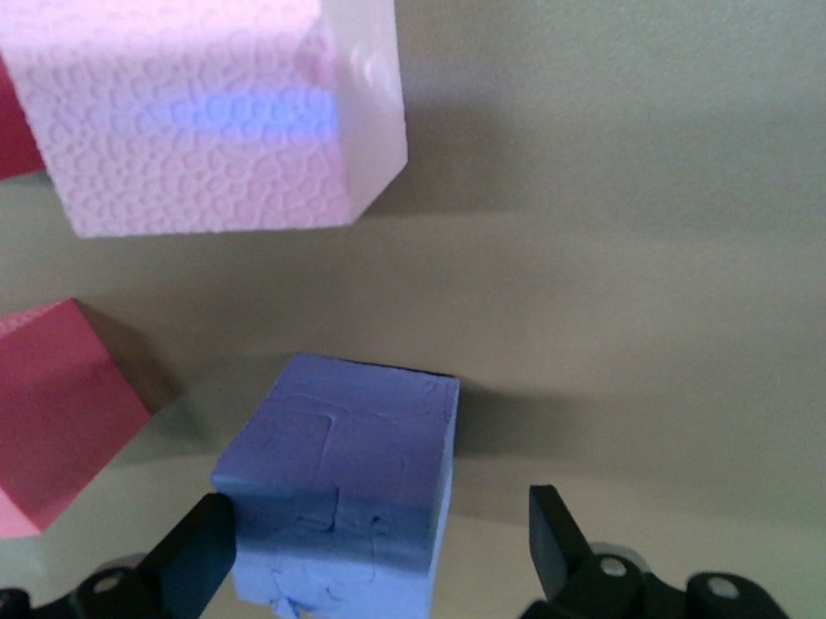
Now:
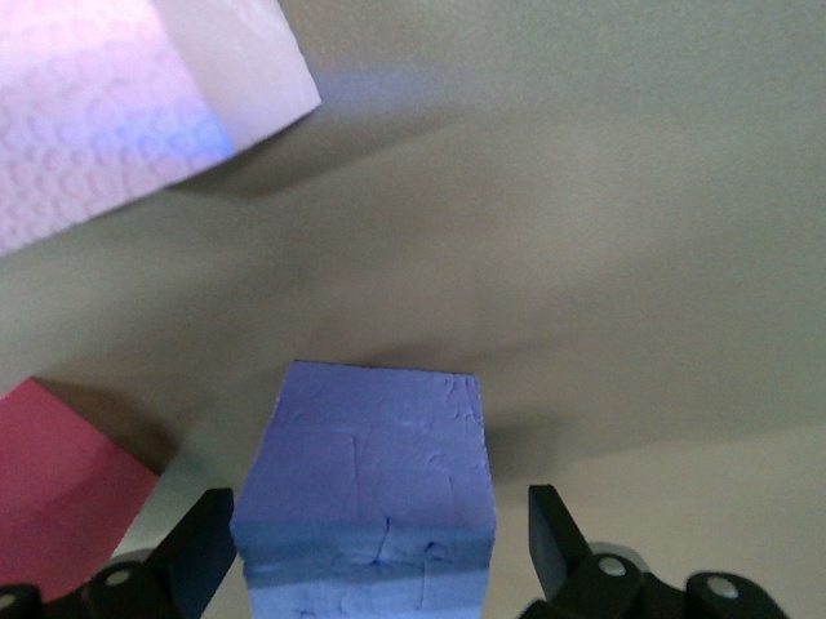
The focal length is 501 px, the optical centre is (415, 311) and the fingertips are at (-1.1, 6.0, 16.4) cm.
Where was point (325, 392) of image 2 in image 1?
[317, 381]
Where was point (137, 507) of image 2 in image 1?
[127, 437]
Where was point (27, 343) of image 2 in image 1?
[79, 272]
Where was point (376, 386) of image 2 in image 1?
[363, 380]
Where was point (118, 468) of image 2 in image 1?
[120, 398]
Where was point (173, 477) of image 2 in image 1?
[165, 420]
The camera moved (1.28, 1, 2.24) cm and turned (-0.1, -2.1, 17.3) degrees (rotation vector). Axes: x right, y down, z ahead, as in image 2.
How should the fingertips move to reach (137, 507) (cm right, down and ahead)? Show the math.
Match in image 1: (127, 437)
Lens distortion: small
Without the rotation = (127, 437) rotated by (0.1, 2.1, -17.3) degrees = (200, 509)
Shift in x = 200 − 137 = 63 px
Pixels from centre = 200 − 415 = -215 px
Depth = (focal length × move right − pixels from centre × move ahead) / shift = (501 × 1.28 − (-215) × 2.24) / 63 = (641.28 − (-481.6)) / 63 = 1122.88 / 63 = 17.8 cm
Right of the camera ≈ -10.0 cm
Down from the camera ≈ 7.1 cm
From the fingertips = (right, down, depth) − fingertips = (-10.0, 7.1, 17.8) − (-1.1, 6.0, 16.4) = (-8.9, 1.1, 1.4) cm
Between the fingers? no
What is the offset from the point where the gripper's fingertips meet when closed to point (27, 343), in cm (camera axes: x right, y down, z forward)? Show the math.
Match in image 1: (79, 272)
Lens distortion: small
Without the rotation = (79, 272) rotated by (0.1, 2.1, -17.3) degrees = (108, 369)
Shift in x = 108 − 27 = 81 px
Pixels from centre = 108 − 415 = -307 px
Depth = (focal length × move right − pixels from centre × move ahead) / shift = (501 × 1.28 − (-307) × 2.24) / 81 = (641.28 − (-687.68)) / 81 = 1328.96 / 81 = 16.4 cm
Right of the camera ≈ -12.9 cm
Down from the camera ≈ 1.1 cm
From the fingertips = (right, down, depth) − fingertips = (-12.9, 1.1, 16.4) − (-1.1, 6.0, 16.4) = (-11.8, -4.9, 0.0) cm
Between the fingers? no
